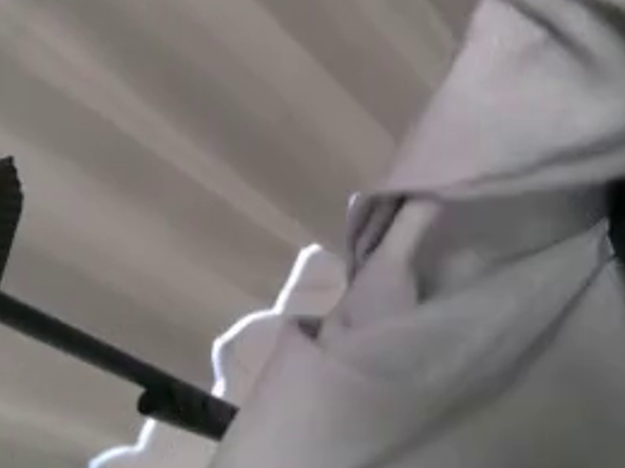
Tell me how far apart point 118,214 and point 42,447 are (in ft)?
1.83

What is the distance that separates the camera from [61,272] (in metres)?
1.34

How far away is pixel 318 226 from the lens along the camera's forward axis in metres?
1.60

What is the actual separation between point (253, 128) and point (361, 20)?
273 millimetres

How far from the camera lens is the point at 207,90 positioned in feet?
4.23

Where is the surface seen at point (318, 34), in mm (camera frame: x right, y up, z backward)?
(8, 347, -1345)

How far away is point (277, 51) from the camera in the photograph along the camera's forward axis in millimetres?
1317

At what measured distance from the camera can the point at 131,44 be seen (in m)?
1.17

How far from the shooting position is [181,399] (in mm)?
724

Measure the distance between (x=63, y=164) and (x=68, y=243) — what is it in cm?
16.3

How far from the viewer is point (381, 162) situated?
158.5 centimetres

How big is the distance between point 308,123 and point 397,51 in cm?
21.6

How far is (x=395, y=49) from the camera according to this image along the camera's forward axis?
146.1 centimetres

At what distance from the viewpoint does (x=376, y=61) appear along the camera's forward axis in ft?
4.78

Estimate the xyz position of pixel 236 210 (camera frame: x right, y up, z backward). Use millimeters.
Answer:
(-147, 46, -1476)

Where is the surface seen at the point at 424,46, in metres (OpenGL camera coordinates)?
(0.205, 0.351, -1.464)
